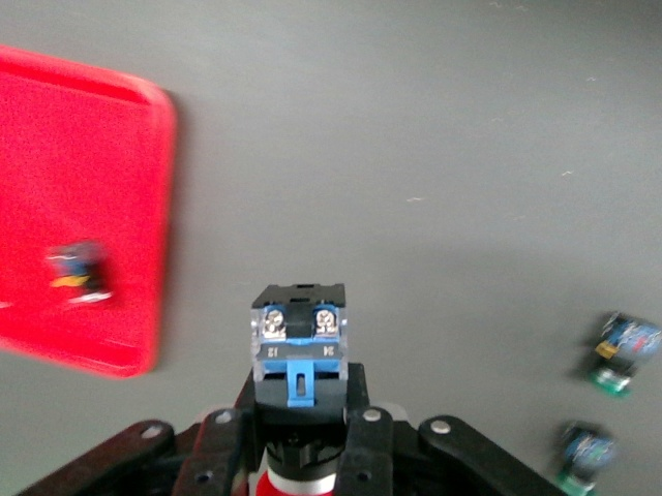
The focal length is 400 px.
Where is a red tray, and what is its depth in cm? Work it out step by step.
Position in the image: (93, 145)
Endpoints: (88, 65), (88, 371)
Span in pixels = 371 - 65 = 306 px
Physical span ≈ 33.7 cm
Distance = focal length · physical span / span in pixels = 400 · 33.7 / 306 = 44.1 cm
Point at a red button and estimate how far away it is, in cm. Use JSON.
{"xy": [300, 346], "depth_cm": 12.0}
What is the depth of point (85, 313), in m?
0.47
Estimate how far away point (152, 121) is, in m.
0.40
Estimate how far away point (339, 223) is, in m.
0.41
